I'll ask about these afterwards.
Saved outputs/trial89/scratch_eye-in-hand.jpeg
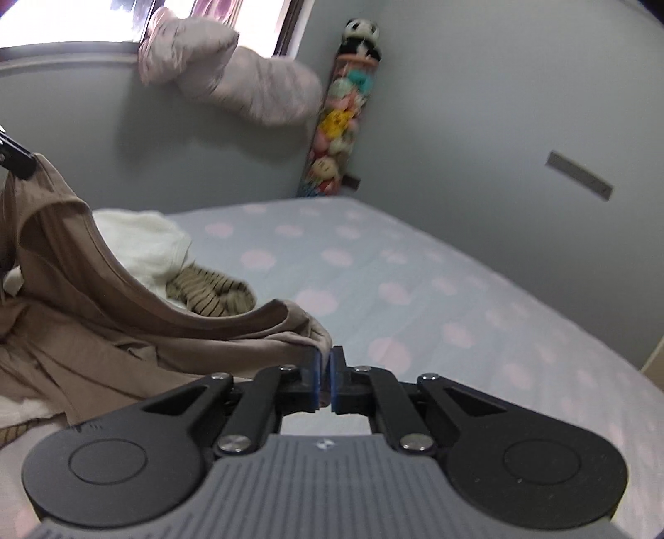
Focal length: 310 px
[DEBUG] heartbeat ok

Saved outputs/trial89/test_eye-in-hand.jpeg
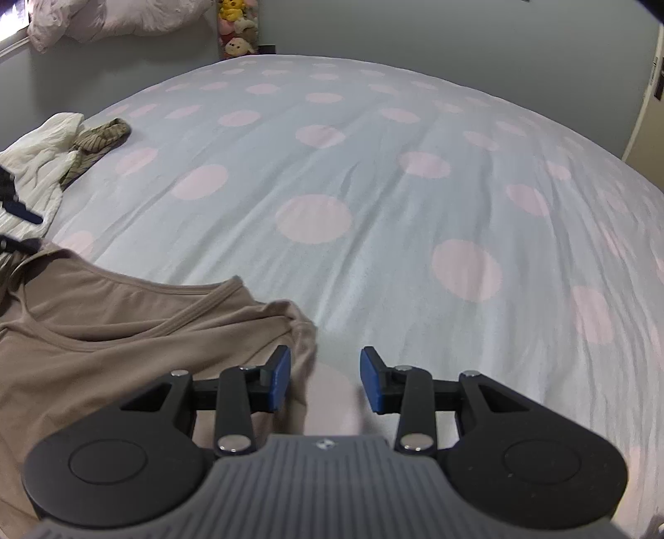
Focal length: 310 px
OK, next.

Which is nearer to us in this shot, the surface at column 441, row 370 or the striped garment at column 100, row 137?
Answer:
The surface at column 441, row 370
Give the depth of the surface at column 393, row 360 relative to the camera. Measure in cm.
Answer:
19.3 cm
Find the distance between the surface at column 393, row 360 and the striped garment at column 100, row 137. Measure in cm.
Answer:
53.9 cm
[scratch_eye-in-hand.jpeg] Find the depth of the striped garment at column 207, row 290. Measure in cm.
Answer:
39.9 cm
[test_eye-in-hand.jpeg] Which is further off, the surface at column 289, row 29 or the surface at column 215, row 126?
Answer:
The surface at column 289, row 29
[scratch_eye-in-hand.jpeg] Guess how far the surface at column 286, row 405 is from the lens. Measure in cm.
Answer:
9.0 cm
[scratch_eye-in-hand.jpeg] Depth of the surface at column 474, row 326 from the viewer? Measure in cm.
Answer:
56.1 cm
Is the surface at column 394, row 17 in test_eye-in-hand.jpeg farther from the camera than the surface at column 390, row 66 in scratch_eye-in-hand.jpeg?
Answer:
No
